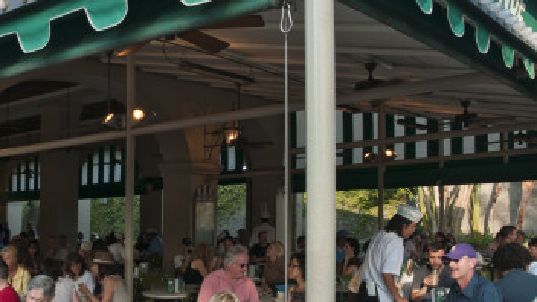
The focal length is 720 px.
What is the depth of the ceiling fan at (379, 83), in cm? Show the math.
Opposite edges: (354, 89), (400, 79)
Real size ≈ 41.7 cm
Size in the image = √((400 − 354)² + (89 − 79)²) = 47 px
Distance = focal length × real size / size in the image = 720 × 41.7 / 47 = 638.8 cm
